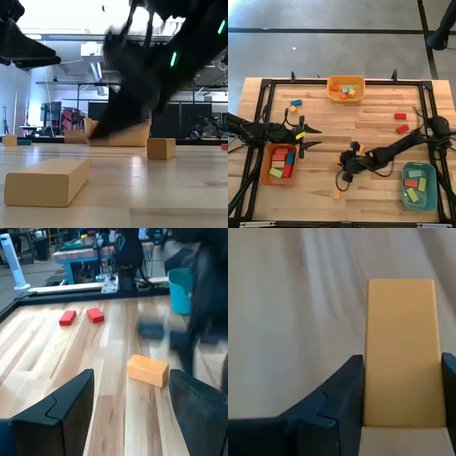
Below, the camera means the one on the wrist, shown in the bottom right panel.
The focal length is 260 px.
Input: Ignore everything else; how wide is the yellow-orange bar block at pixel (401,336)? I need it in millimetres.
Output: About 30 mm.
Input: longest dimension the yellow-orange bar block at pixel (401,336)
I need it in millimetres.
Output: About 63 mm.
